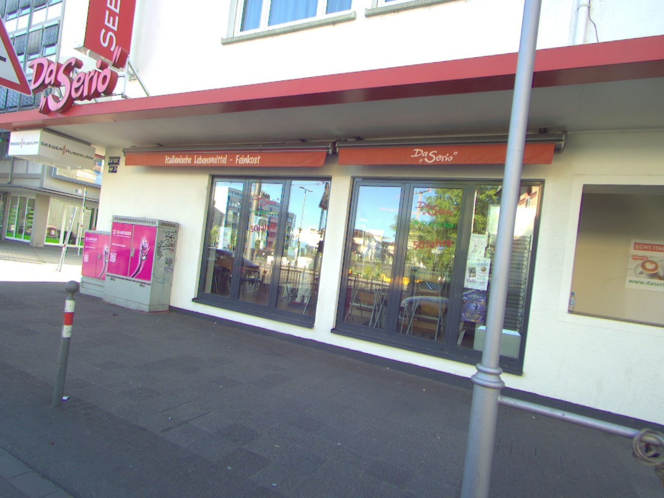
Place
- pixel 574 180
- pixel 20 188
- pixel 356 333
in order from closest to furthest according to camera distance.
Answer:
pixel 574 180, pixel 356 333, pixel 20 188

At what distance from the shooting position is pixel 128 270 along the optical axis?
7902mm

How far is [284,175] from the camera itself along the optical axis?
7.06 m

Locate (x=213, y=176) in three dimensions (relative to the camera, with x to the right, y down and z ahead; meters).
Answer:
(-2.29, -1.34, 7.86)

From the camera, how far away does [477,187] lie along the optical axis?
18.6 ft

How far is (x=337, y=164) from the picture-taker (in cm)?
661

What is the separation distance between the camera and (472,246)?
571 centimetres

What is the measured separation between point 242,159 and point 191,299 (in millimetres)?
2812

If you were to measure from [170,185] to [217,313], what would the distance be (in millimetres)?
2805

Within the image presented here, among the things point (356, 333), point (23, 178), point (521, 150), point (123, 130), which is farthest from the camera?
point (23, 178)

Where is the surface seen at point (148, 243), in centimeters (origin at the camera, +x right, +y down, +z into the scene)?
(-354, -10, 771)

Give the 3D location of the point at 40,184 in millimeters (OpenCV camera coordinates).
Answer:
(-17474, -3733, 23780)

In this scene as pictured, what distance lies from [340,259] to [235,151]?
8.55ft

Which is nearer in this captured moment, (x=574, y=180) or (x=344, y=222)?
(x=574, y=180)

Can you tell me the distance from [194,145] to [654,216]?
7.91 meters

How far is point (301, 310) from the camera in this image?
825cm

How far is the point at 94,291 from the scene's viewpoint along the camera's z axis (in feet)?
28.2

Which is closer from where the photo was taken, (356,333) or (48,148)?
(356,333)

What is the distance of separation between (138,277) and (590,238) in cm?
797

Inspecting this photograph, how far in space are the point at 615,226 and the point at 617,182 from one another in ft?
6.78

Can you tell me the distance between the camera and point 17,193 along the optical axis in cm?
2456

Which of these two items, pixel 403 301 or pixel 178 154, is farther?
pixel 178 154

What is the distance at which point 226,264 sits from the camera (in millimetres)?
9188
